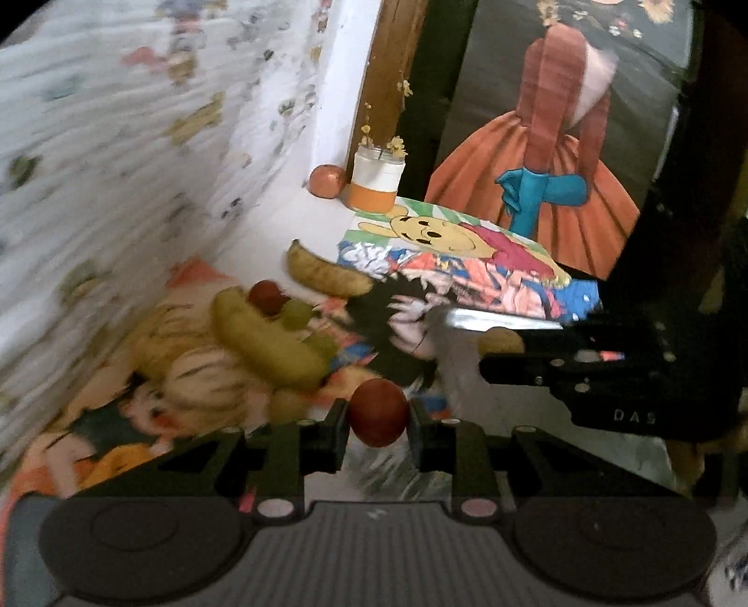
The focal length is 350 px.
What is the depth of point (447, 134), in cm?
73.0
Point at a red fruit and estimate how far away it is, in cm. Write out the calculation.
Location: (266, 296)
Edges: (253, 285), (281, 308)
Span in the image = sqrt((281 - 253)^2 + (308 - 285)^2) = 36 px
Physical span: about 3.1 cm
Distance = focal length * physical span / span in the image = 350 * 3.1 / 36 = 30.1 cm
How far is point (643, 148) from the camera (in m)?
0.62
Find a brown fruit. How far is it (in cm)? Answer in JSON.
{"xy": [328, 178], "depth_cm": 54.6}
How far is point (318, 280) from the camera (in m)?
0.33
